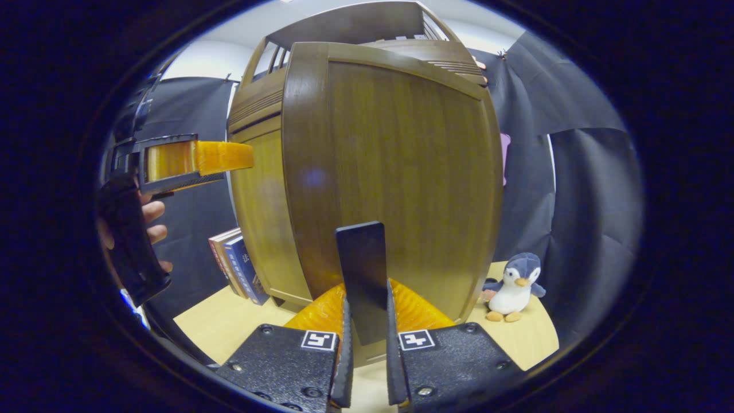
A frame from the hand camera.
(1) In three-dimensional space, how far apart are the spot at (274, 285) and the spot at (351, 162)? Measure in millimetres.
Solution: Around 489 millimetres
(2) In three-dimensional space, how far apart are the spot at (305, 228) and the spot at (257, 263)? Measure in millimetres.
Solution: Around 422 millimetres
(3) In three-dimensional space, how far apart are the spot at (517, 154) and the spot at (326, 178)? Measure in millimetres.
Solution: Around 937 millimetres
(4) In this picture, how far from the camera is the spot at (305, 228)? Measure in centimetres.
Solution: Around 14 centimetres
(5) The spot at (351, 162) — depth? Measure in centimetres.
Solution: Around 14 centimetres
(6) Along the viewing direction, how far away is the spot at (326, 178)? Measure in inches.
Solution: Around 5 inches
